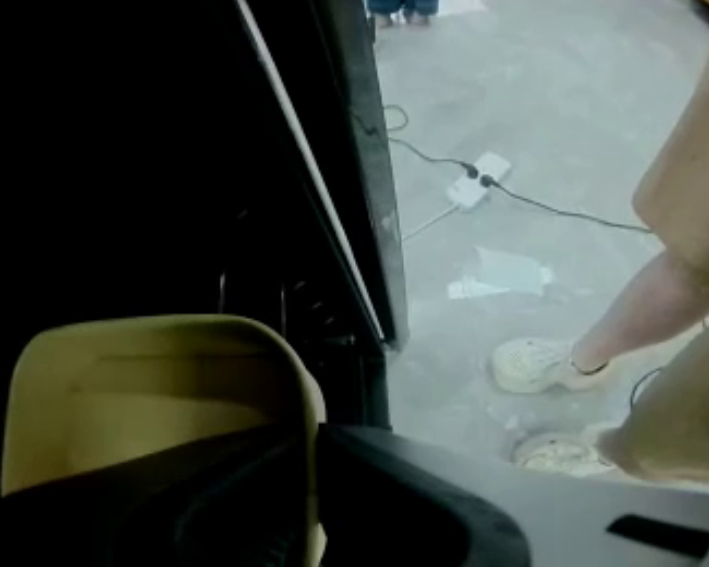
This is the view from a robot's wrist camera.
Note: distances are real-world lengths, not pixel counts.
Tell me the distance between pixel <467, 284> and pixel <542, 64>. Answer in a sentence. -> The estimated distance from pixel <542, 64> to pixel <467, 284> is 105.1 cm.
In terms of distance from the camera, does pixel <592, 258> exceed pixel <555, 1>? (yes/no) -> No.
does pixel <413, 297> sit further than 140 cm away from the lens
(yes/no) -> No.
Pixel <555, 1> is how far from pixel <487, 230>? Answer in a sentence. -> Taking depth into account, pixel <487, 230> and pixel <555, 1> are 163.1 cm apart.
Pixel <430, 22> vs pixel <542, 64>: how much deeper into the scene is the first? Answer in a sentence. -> Measured from the camera, pixel <430, 22> sits behind pixel <542, 64> by 20.9 cm.
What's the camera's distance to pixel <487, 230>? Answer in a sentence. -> The range from the camera to pixel <487, 230> is 85.9 cm.
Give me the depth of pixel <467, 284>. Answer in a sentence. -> The estimated depth of pixel <467, 284> from the camera is 80.6 cm.
